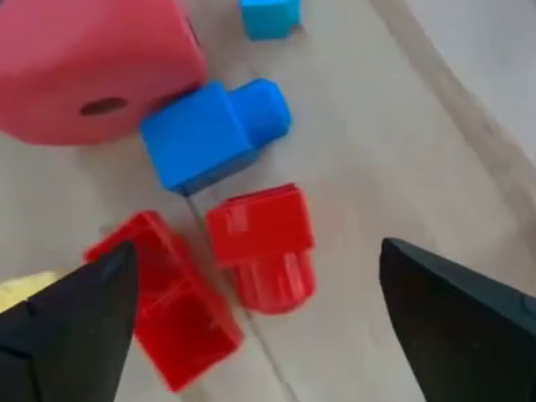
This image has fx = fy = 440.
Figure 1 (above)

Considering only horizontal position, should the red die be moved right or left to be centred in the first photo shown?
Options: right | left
right
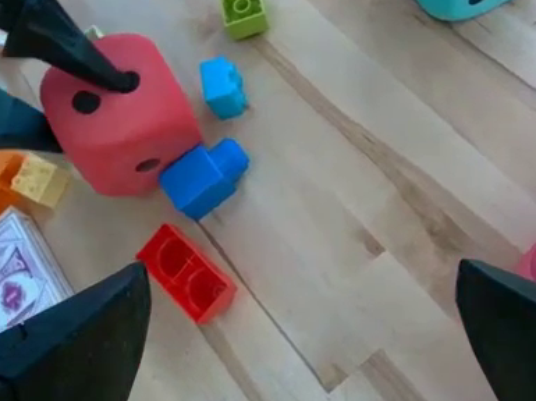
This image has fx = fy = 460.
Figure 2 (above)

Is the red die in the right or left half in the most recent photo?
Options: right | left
left
